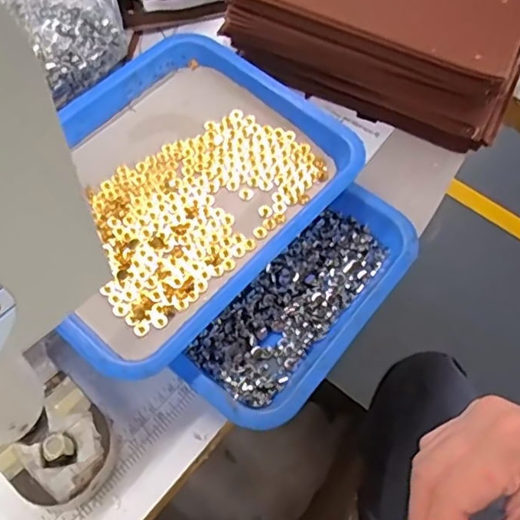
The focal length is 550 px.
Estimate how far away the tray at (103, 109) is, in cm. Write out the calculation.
Endpoints: (57, 332), (296, 94)
Physical span ≈ 27.2 cm
Span in the image = √((296 - 57)² + (332 - 94)²) = 337 px
Depth = focal length · physical span / span in the image = 550 · 27.2 / 337 = 44.4 cm
